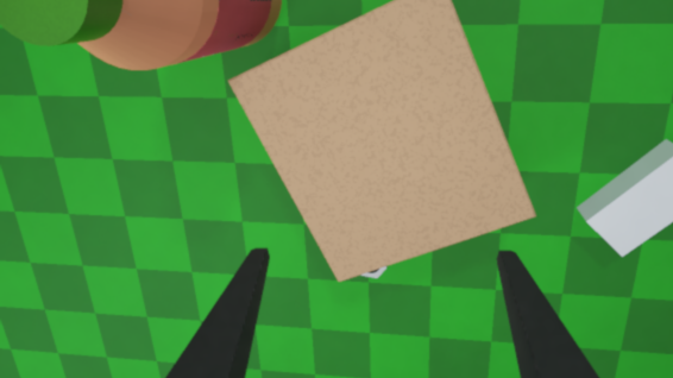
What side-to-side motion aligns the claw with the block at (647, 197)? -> Probably 128mm to the right.
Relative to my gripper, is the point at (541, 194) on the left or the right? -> Going by the photo, right.
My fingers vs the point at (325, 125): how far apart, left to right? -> My estimate is 25mm to the left.
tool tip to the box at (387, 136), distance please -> Distance is 62mm.
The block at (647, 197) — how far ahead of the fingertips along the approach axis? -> About 61mm, forward only.
